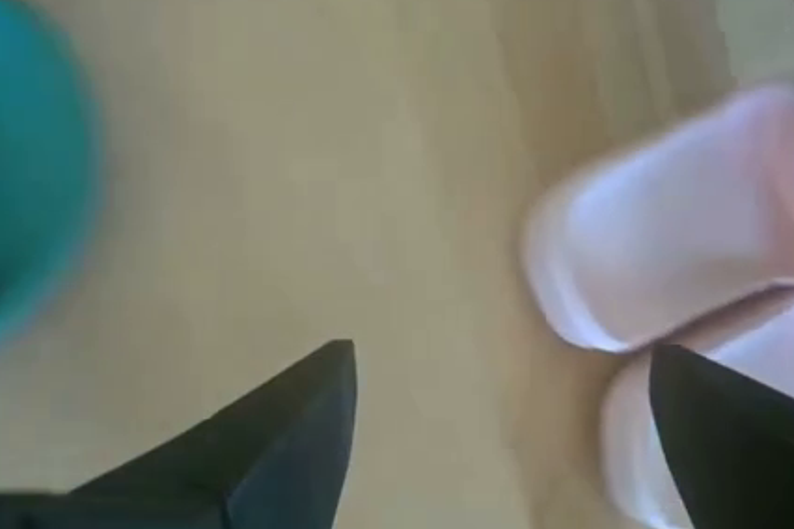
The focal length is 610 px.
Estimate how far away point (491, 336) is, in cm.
25.1
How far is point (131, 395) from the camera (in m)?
0.194
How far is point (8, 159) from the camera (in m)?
0.175
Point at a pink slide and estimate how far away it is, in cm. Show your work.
Position in the image: (748, 203)
Opposite edges: (687, 122), (746, 297)
Apparent span = √((746 - 687)² + (297 - 122)²) = 185 px
Physical span ≈ 8.7 cm
Distance from the camera = focal length · physical span / apparent span = 610 · 8.7 / 185 = 28.7 cm
